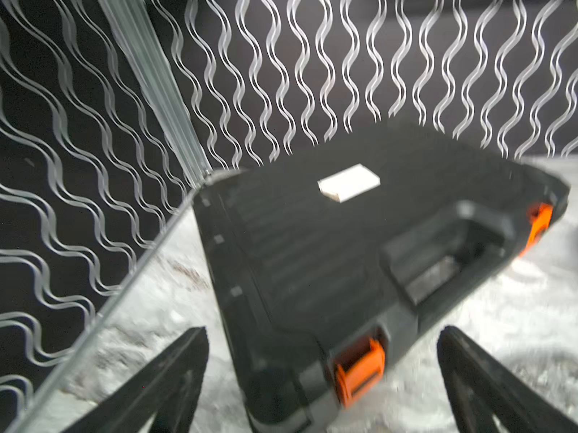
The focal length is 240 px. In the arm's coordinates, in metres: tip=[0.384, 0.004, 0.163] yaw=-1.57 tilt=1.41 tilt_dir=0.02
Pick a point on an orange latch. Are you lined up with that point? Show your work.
Orange latch: pixel (362, 376)
Where the gripper would land if lowered vertically: (332, 404)
Gap right in the picture ≈ 0.019 m
Gap up in the picture ≈ 0.021 m
Picture right, in the arm's axes = (cos(yaw), sin(yaw)) = (cos(-1.57), sin(-1.57)) = (0.001, -1.000)
Picture up, in the arm's axes = (-sin(yaw), cos(yaw)) = (1.000, 0.001)
Move = gap right × picture right + gap up × picture up = 0.019 × (0.001, -1.000) + 0.021 × (1.000, 0.001) = (0.021, -0.019) m
Goal = tip + move = (0.384, 0.004) + (0.021, -0.019) = (0.405, -0.015) m
Distance to move = √(0.021² + (-0.019)²) = 0.028 m
Lined up (within 0.02 m)? 0.028 ≥ 0.02, so no
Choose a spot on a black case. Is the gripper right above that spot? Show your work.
Black case: pixel (316, 265)
Where the gripper would land if lowered vertically: (332, 404)
Gap right in the picture ≈ -0.011 m
Gap up in the picture ≈ 0.089 m
Picture right, in the arm's axes = (cos(yaw), sin(yaw)) = (cos(-1.57), sin(-1.57)) = (0.001, -1.000)
Picture up, in the arm's axes = (-sin(yaw), cos(yaw)) = (1.000, 0.001)
Move = gap right × picture right + gap up × picture up = -0.011 × (0.001, -1.000) + 0.089 × (1.000, 0.001) = (0.089, 0.011) m
Goal = tip + move = (0.384, 0.004) + (0.089, 0.011) = (0.473, 0.015) m
Distance to move = √(0.089² + 0.011²) = 0.090 m
Lined up (within 0.02 m)? 0.090 ≥ 0.02, so no
